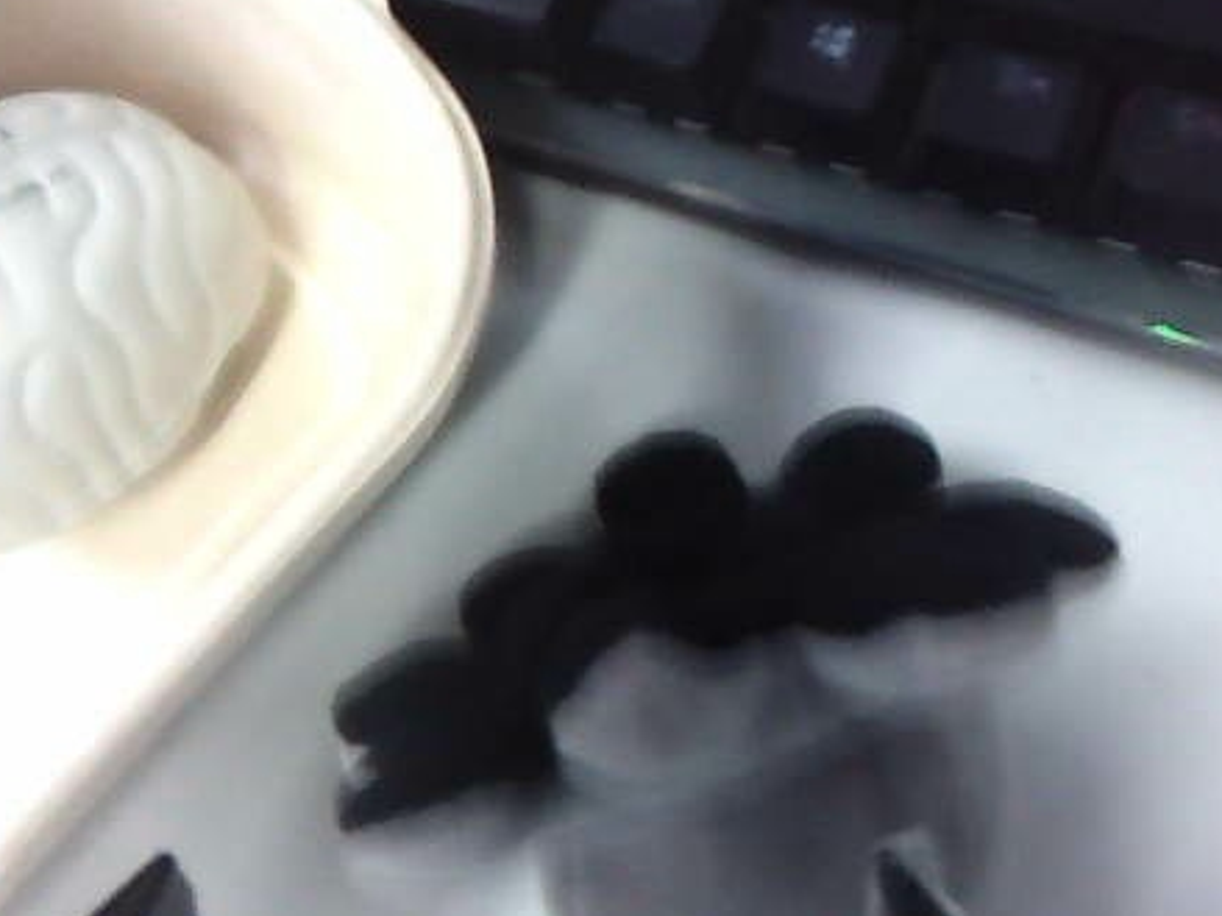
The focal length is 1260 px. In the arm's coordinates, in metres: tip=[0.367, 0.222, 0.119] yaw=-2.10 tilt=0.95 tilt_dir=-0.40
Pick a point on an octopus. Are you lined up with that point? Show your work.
Octopus: pixel (716, 655)
Where the gripper would land if lowered straight down: (610, 870)
Offset right in the image ≈ 0.013 m
Offset up in the image ≈ 0.017 m
Image right, in the arm's axes = (cos(yaw), sin(yaw)) = (cos(-2.10), sin(-2.10)) = (-0.505, -0.863)
Image up, in the arm's axes = (-sin(yaw), cos(yaw)) = (0.863, -0.505)
Move = offset right * image right + offset up * image up = 0.013 * (-0.505, -0.863) + 0.017 * (0.863, -0.505) = (0.008, -0.020) m
Target = tip + move = (0.367, 0.222) + (0.008, -0.020) = (0.375, 0.202) m
Length of the move = sqrt(0.008^2 + (-0.020)^2) = 0.022 m
Lined up (within 0.02 m)? 0.022 >= 0.02, so no
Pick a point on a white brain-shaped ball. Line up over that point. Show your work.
White brain-shaped ball: pixel (6, 321)
Where the gripper would land if lowered straight down: (610, 870)
Offset right in the image ≈ -0.082 m
Offset up in the image ≈ 0.065 m
Image right, in the arm's axes = (cos(yaw), sin(yaw)) = (cos(-2.10), sin(-2.10)) = (-0.505, -0.863)
Image up, in the arm's axes = (-sin(yaw), cos(yaw)) = (0.863, -0.505)
Move = offset right * image right + offset up * image up = -0.082 * (-0.505, -0.863) + 0.065 * (0.863, -0.505) = (0.098, 0.038) m
Target = tip + move = (0.367, 0.222) + (0.098, 0.038) = (0.465, 0.260) m
Length of the move = sqrt(0.098^2 + 0.038^2) = 0.105 m
Already lined up (within 0.02 m)? 0.105 >= 0.02, so no
